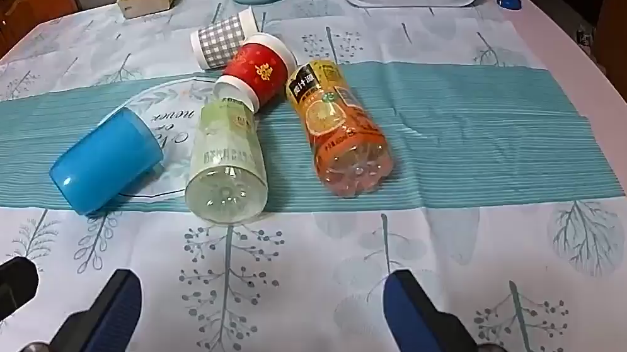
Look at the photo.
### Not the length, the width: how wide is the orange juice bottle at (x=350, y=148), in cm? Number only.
5.3

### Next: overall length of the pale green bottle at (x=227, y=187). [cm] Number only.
11.1

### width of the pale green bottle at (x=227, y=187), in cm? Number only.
5.7

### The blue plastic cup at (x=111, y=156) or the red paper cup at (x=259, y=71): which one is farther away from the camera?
red paper cup

